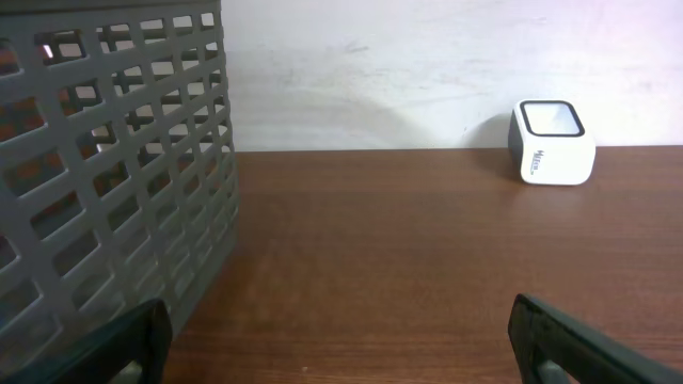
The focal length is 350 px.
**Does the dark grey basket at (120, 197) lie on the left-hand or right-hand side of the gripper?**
Left.

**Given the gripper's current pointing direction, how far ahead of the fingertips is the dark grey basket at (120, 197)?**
Roughly 9.4 centimeters.

